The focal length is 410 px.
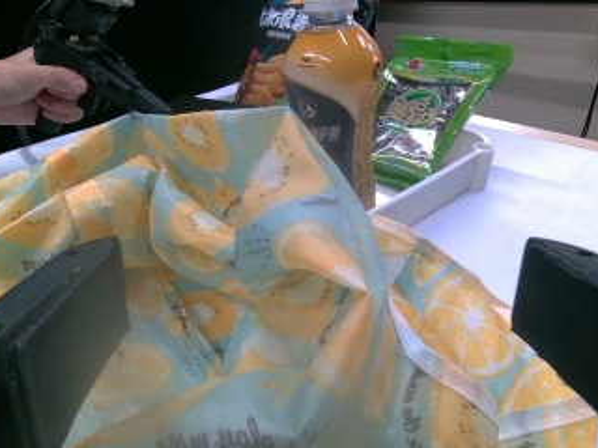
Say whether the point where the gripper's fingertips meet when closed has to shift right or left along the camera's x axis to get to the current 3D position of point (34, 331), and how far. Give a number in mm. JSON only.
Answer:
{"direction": "left", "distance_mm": 42}

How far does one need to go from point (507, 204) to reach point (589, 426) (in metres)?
0.213

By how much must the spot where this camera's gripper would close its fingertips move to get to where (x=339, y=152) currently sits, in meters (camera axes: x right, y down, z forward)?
(0.021, -0.052, 0.145)

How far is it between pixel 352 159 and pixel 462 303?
4.55 inches

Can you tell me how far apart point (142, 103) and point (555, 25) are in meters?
1.308

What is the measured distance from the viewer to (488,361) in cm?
16.8

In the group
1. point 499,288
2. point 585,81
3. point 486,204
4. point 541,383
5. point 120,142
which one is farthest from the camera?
point 585,81

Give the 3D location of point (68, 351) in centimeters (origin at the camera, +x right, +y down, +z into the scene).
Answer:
(-3.8, 2.1, 6.6)

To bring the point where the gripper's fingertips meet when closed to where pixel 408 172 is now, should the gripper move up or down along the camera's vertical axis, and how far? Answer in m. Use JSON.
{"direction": "up", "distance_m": 0.049}

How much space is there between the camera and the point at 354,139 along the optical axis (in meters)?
0.255

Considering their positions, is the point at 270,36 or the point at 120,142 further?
the point at 270,36

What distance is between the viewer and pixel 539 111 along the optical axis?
4.423 ft

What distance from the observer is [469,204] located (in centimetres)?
33.0

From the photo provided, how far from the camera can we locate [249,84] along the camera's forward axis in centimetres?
44.0

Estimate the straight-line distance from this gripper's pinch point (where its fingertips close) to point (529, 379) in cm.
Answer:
10.8

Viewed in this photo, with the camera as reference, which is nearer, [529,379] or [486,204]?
[529,379]

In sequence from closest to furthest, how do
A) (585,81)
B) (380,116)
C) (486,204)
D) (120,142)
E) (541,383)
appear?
(541,383), (120,142), (486,204), (380,116), (585,81)

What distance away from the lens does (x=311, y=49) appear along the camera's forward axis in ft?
0.750

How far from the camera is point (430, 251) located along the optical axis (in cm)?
21.0

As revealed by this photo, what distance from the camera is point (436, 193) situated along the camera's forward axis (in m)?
0.311

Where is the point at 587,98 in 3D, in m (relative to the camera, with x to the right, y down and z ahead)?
(0.856, -0.375, 1.234)

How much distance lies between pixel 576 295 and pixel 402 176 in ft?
0.900

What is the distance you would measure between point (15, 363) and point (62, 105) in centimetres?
41.1

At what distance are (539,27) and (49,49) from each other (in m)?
1.375

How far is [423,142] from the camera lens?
35.2cm

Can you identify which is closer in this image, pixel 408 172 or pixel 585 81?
pixel 408 172

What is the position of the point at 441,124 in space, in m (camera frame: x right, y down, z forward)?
(0.122, -0.086, 0.352)
